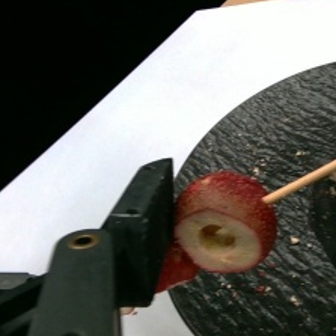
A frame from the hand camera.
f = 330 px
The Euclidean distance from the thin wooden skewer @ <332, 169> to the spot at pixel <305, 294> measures 3 inches.
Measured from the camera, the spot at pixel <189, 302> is 7 inches away.
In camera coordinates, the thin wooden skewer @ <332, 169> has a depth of 3 inches.
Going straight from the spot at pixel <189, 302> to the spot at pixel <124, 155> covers 9 inches.
